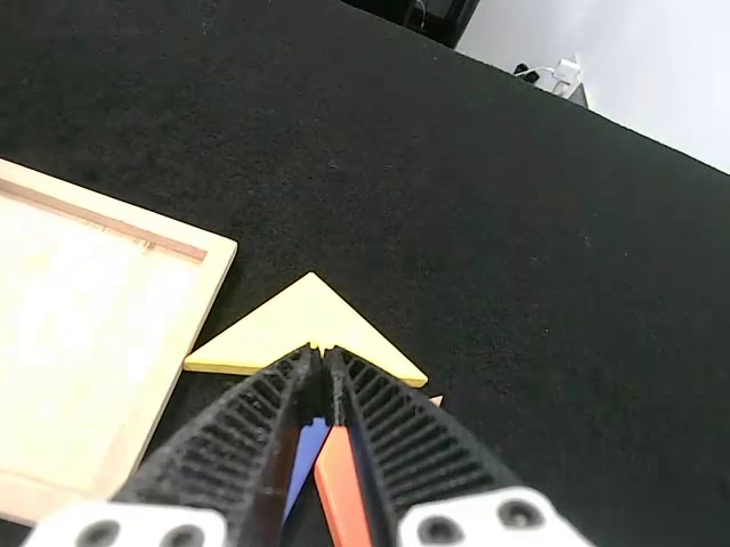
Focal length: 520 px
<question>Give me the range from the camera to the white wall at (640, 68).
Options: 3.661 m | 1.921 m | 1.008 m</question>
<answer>1.008 m</answer>
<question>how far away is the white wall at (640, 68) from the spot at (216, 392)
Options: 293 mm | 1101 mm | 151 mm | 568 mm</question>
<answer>1101 mm</answer>
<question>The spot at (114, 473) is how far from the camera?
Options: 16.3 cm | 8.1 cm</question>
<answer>16.3 cm</answer>
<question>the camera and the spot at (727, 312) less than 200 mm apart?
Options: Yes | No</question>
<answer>No</answer>
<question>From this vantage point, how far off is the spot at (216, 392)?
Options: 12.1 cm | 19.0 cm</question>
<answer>19.0 cm</answer>
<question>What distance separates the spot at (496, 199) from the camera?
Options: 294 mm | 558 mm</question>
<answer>294 mm</answer>
